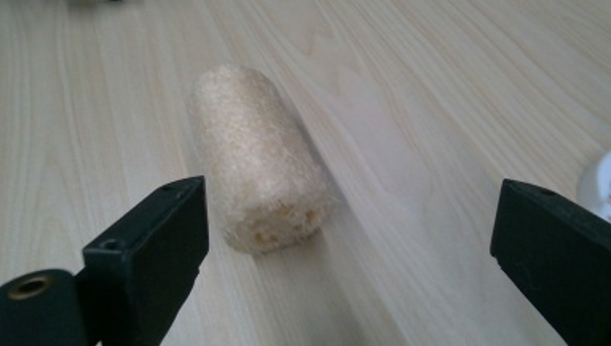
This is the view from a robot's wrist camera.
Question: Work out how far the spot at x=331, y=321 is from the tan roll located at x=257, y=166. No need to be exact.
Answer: Roughly 7 centimetres.

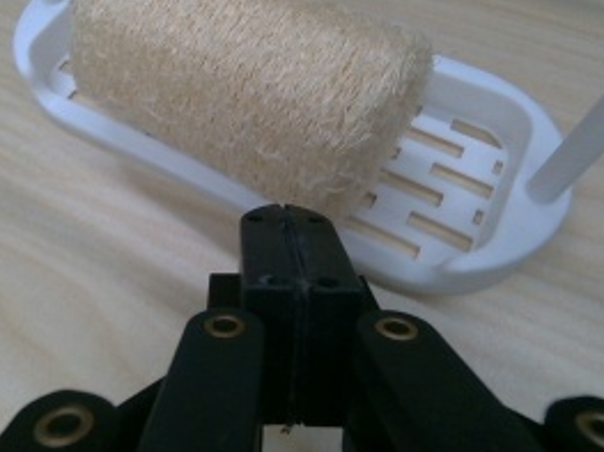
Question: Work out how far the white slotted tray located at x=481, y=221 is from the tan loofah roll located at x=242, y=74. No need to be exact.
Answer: Roughly 8 centimetres.

